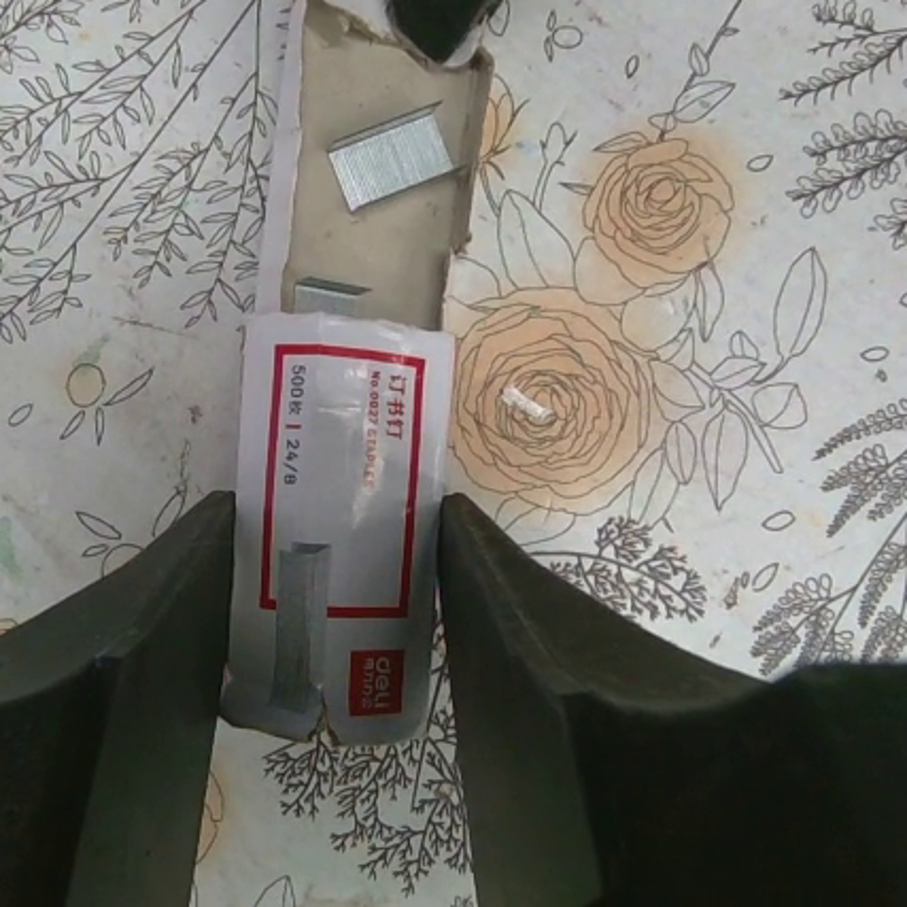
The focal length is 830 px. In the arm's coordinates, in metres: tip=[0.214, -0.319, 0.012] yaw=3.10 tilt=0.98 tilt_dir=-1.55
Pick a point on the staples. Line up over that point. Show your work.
Staples: at (334, 504)
Going straight down, the gripper lands at: (334, 511)
Error right in the picture ≈ 0.002 m
Error up in the picture ≈ 0.001 m
Picture right, in the arm's axes = (cos(yaw), sin(yaw)) = (cos(3.10), sin(3.10)) = (-0.999, 0.042)
Picture up, in the arm's axes = (-sin(yaw), cos(yaw)) = (-0.042, -0.999)
Move = error right × picture right + error up × picture up = 0.002 × (-0.999, 0.042) + 0.001 × (-0.042, -0.999) = (-0.002, -0.001) m
Goal = tip + move = (0.214, -0.319) + (-0.002, -0.001) = (0.212, -0.320) m
Length of the move = √((-0.002)² + (-0.001)²) = 0.002 m
Already lined up (within 0.02 m)? 0.002 < 0.02, so yes
